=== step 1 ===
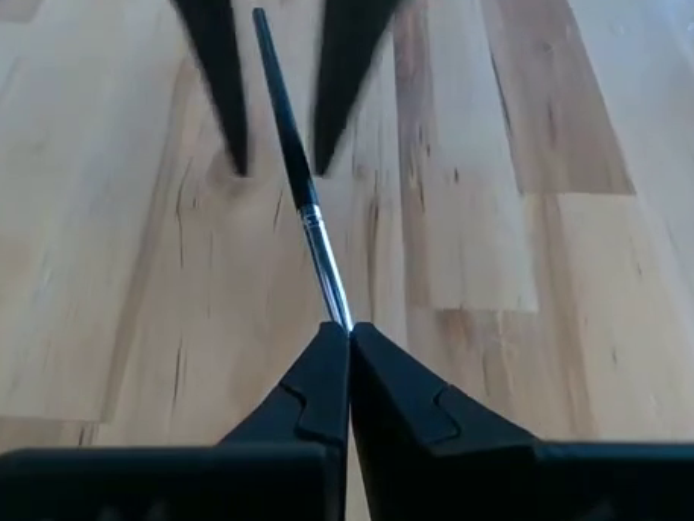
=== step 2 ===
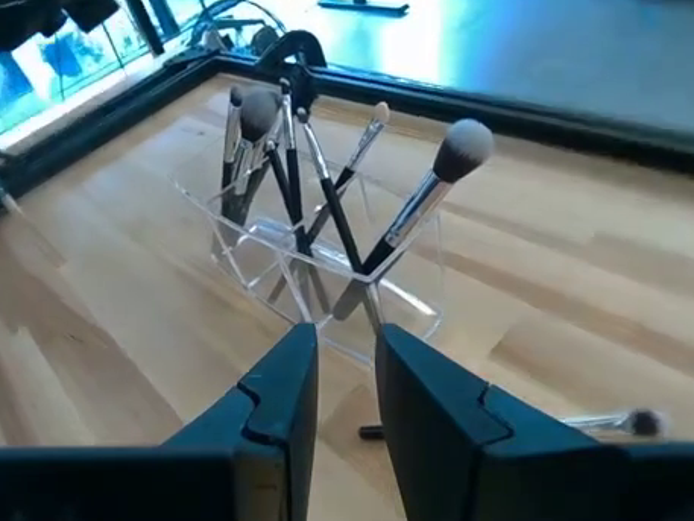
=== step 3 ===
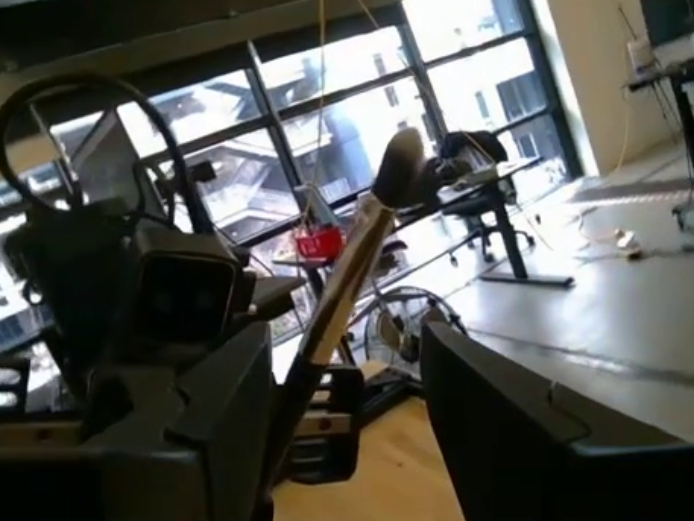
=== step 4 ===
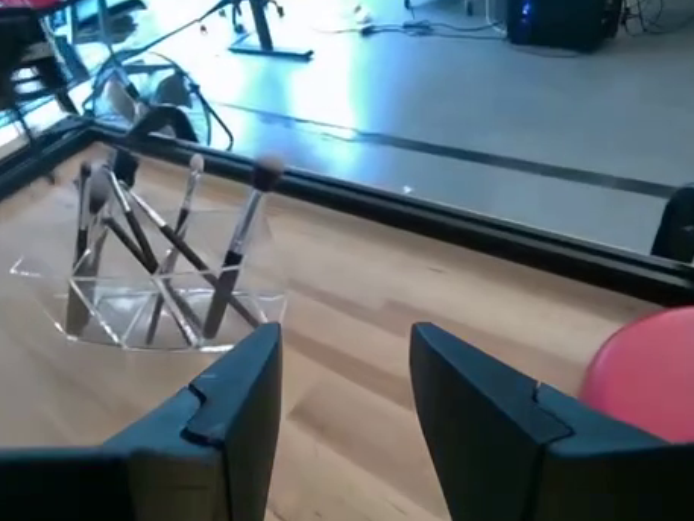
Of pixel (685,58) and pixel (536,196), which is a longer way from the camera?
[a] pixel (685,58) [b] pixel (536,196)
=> a
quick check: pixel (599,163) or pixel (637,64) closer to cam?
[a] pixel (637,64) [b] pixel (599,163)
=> b
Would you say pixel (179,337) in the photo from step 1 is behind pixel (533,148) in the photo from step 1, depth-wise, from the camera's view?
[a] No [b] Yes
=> a
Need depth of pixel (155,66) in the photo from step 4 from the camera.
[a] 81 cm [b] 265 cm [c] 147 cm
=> b
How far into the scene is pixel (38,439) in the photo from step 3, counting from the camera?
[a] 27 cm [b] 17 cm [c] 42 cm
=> b
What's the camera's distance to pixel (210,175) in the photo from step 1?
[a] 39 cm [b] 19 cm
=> b
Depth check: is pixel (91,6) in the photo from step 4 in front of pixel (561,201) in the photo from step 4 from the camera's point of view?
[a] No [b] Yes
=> a
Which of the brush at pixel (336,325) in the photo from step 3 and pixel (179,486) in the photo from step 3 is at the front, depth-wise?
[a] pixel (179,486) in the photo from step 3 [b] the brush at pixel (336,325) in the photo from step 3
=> a
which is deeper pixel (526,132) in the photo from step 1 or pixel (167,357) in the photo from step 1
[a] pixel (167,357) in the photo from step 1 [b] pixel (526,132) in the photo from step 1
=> b
